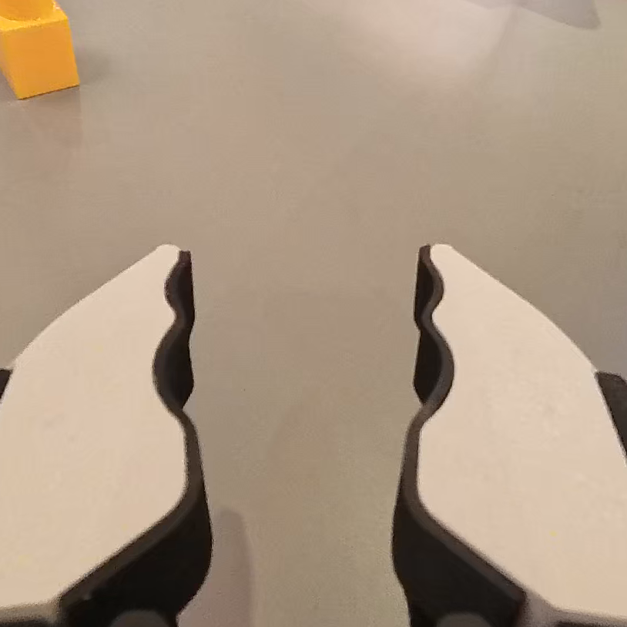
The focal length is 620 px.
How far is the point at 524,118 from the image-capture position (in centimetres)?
36.3

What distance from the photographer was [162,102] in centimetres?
32.3

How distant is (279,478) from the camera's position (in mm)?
221

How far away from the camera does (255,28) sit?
373mm

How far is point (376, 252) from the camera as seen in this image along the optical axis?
0.288 meters

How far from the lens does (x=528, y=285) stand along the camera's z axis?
0.953 ft

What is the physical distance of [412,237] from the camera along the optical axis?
296 millimetres
